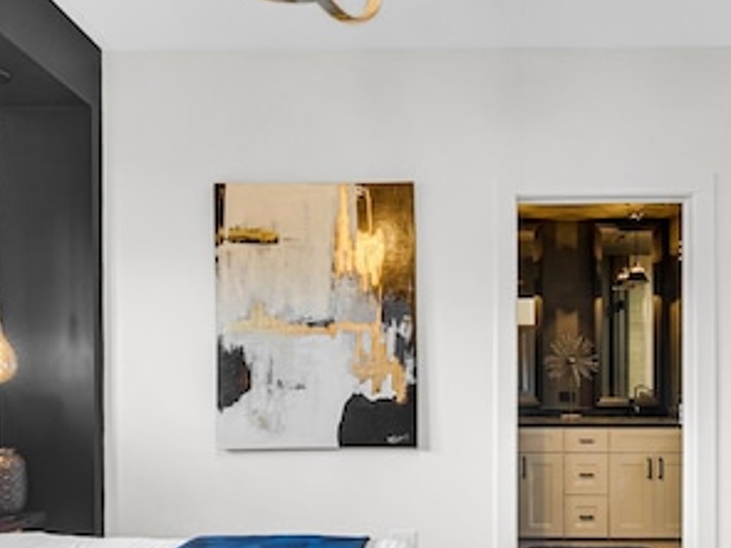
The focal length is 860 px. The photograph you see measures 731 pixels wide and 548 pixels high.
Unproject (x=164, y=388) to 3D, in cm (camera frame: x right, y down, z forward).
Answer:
(-90, 52, 395)

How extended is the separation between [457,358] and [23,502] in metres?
1.89

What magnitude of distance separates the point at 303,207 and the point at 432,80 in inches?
32.1

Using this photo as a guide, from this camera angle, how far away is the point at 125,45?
408 centimetres

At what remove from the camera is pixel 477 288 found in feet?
12.7

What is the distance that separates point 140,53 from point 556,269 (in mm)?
3567

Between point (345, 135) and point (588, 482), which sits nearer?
point (345, 135)

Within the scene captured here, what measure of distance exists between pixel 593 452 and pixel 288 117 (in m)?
3.20

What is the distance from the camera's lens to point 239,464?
389cm

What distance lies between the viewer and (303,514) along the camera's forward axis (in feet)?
12.6

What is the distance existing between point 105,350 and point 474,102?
6.56 ft

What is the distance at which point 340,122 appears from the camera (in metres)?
4.02

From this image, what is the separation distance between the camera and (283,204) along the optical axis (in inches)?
156

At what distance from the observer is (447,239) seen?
3915 mm

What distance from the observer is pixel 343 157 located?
13.1ft

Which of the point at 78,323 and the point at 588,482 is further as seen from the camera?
the point at 588,482

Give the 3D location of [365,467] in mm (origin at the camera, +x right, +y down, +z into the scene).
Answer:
(1, 875, 3837)

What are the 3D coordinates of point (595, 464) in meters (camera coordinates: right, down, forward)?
(1.58, 1.31, 5.74)

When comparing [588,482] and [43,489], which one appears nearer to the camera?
[43,489]

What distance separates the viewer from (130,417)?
395 centimetres

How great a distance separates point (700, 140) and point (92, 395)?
2.92m
